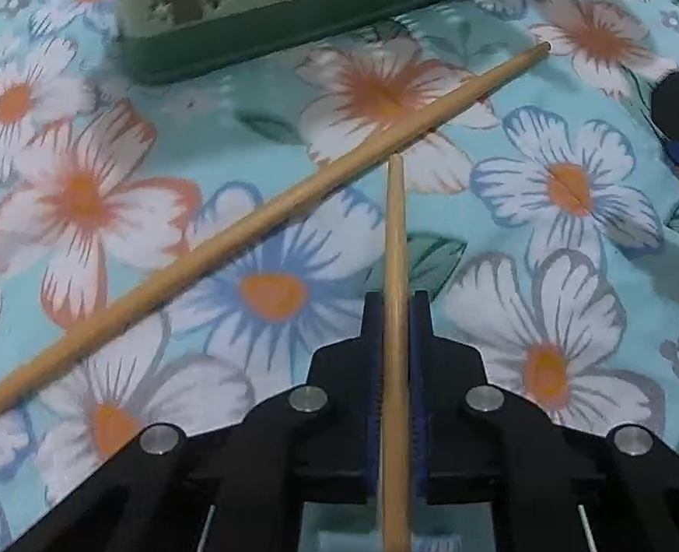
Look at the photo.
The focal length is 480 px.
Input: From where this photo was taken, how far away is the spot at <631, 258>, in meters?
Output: 0.131
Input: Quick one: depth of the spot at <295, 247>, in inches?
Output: 5.3
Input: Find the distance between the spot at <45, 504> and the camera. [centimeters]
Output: 10.6
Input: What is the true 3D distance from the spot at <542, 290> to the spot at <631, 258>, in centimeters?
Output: 3.5
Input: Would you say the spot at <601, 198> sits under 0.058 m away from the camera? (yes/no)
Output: no
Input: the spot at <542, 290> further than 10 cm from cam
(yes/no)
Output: yes
